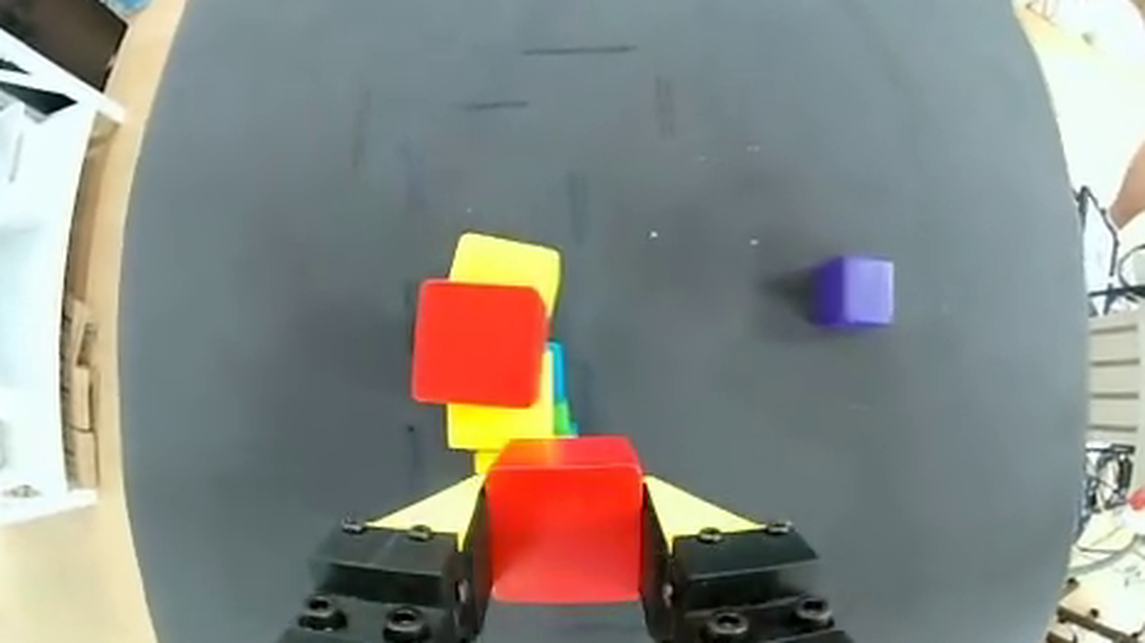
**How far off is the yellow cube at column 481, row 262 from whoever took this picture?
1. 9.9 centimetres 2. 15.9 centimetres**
2

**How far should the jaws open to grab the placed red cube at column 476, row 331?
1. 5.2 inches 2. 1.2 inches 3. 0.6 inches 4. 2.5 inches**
2

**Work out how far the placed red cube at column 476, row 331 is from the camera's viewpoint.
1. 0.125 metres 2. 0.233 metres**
1

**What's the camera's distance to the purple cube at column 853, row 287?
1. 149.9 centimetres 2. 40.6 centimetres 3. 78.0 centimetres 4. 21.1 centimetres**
4

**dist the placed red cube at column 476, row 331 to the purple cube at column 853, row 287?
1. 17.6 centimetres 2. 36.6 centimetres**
1

